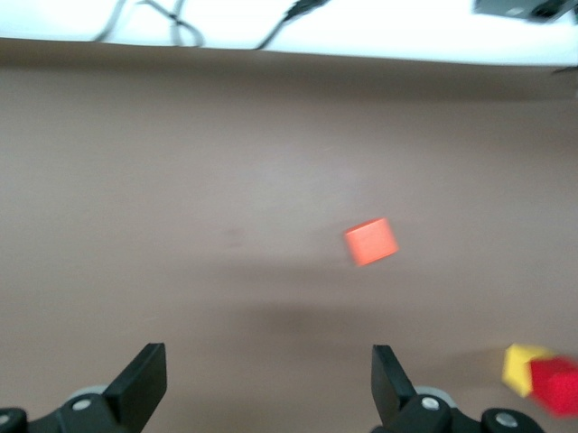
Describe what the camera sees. Two black gripper fingers reach in from the bottom of the view over a plain brownish-grey surface. An orange block sits by itself near the middle, and a yellow block and a red block sit close together at the lower right. Dark cables and part of a dark object lie on a bright area along the top.
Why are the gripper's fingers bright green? The gripper's fingers are actually black, not green.
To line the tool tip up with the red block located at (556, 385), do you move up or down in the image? down
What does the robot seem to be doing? Probably picking up or sorting colored blocks
